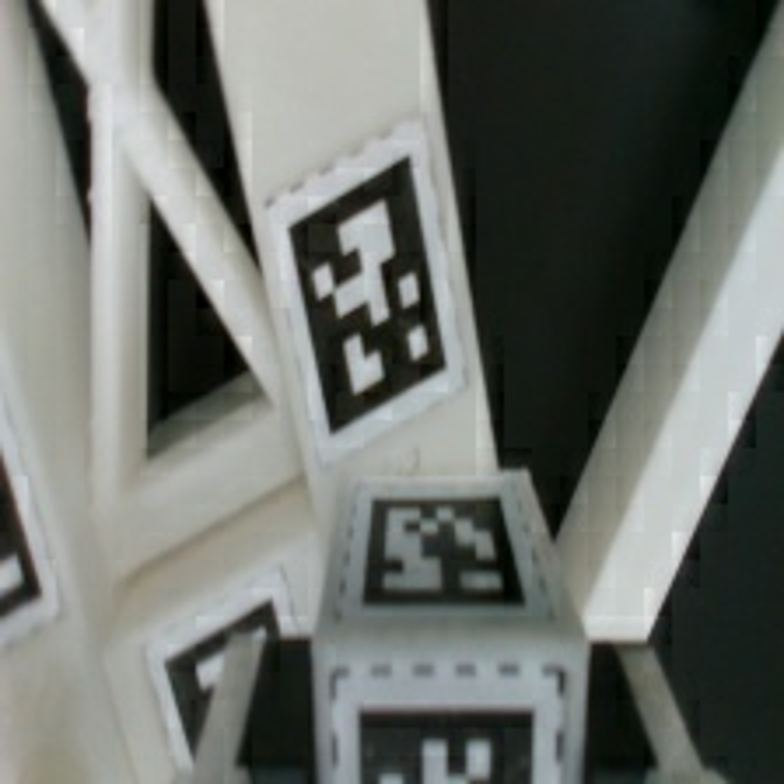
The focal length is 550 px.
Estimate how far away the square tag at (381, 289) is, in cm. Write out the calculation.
Physical size ~ 4.0 cm
Edges: (285, 306), (447, 279)
Apparent size = sqrt((447 - 285)**2 + (306 - 279)**2) = 164 px
Distance from the camera = focal length * physical size / apparent size = 550 * 4.0 / 164 = 13.4 cm
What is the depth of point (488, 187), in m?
0.18
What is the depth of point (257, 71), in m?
0.13
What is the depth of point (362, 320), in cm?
13.6
